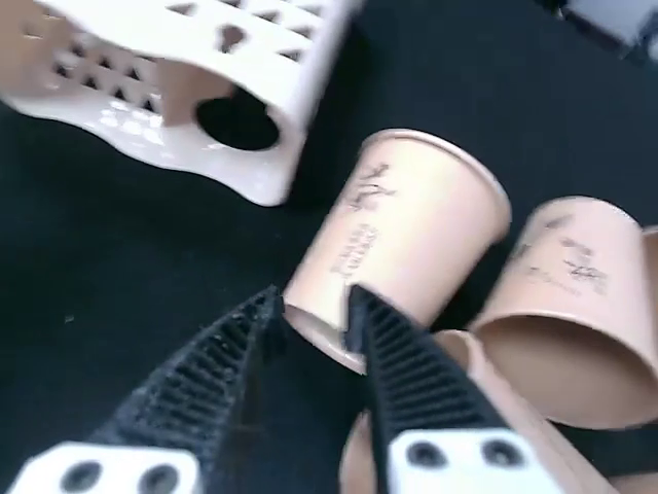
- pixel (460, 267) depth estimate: 18.9 cm
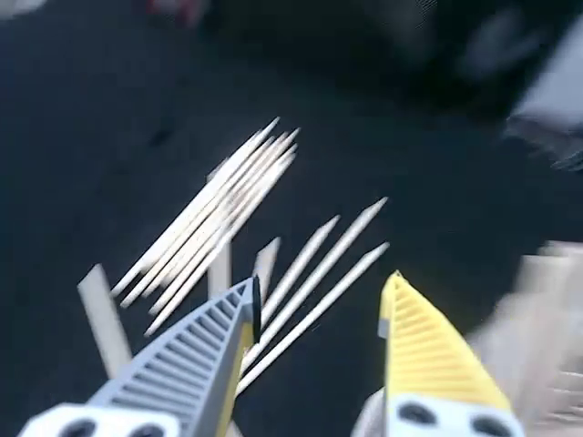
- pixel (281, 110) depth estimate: 42.0 cm
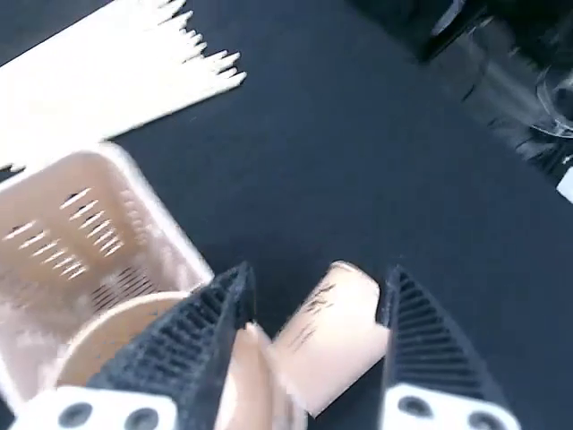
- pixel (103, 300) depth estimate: 29.9 cm
